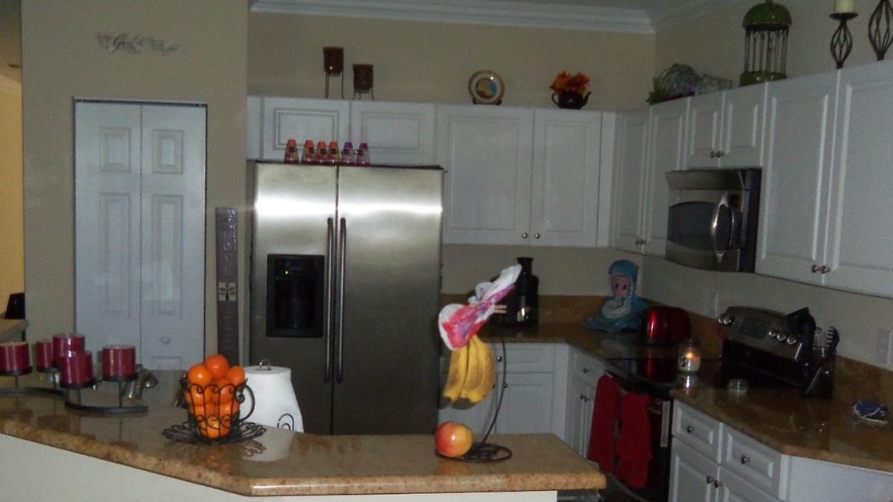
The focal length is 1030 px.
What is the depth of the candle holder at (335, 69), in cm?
561.3
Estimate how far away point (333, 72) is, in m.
5.554
